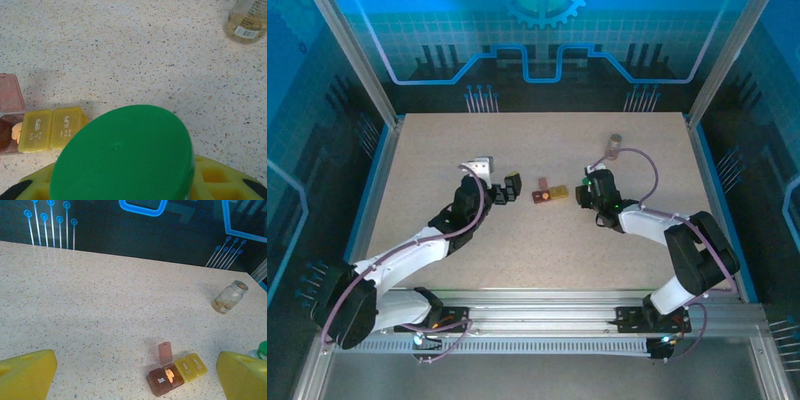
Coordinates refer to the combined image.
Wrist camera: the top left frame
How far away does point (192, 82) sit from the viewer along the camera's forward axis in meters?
0.19

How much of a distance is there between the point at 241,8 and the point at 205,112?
12.4cm

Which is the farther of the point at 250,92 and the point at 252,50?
the point at 252,50

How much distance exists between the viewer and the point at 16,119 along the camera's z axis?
0.555ft

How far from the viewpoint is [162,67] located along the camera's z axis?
0.659 feet

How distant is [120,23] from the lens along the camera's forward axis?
23.6 cm

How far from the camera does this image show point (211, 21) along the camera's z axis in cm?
22.6

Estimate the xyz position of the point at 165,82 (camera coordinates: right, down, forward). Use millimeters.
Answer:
(37, -22, 192)

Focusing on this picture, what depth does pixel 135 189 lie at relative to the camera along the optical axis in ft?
0.15

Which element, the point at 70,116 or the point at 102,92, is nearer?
the point at 70,116

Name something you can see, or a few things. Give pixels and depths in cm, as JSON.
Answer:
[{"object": "green-capped bottle", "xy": [125, 154], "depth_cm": 5.4}]

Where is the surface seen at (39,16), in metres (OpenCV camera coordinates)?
(-0.149, -0.135, 0.255)

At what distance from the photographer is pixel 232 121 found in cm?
16.8

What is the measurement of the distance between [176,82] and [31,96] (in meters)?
0.17

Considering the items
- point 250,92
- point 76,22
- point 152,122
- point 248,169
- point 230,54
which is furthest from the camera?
point 76,22

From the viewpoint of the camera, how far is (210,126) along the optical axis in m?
0.17

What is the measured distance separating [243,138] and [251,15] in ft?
0.43
